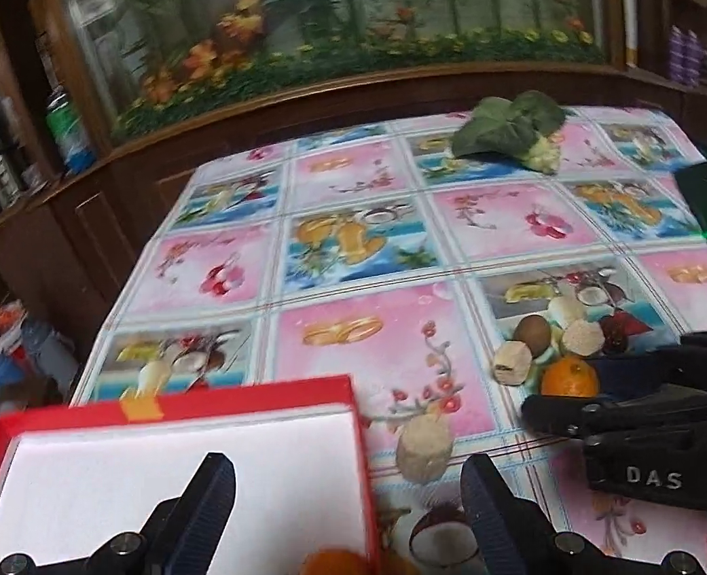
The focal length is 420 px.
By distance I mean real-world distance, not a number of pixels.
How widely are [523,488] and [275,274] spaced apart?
25.2 cm

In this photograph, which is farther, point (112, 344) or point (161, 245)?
point (161, 245)

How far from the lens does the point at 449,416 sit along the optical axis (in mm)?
211

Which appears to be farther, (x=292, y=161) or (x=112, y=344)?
(x=292, y=161)

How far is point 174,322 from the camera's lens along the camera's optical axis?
31.4 cm

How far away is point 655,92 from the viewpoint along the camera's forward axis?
1070mm

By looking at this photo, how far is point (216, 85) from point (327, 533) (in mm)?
1310

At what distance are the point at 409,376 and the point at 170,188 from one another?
4.178ft

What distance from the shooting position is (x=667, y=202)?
14.00 inches

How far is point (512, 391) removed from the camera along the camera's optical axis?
0.216 meters

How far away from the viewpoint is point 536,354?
223 millimetres

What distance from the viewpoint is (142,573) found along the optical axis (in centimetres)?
5.9

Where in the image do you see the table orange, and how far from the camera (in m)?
(569, 376), 0.186 m

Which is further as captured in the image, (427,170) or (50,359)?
(50,359)

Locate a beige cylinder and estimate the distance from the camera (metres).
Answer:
(424,446), 0.172 metres

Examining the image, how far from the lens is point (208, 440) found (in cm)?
21.3

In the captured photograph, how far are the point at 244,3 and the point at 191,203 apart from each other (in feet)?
2.991

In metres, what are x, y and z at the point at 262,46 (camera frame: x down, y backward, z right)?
(-0.761, -1.134, -0.274)

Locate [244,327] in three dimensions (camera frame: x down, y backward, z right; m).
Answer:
(0.028, -0.298, -0.079)
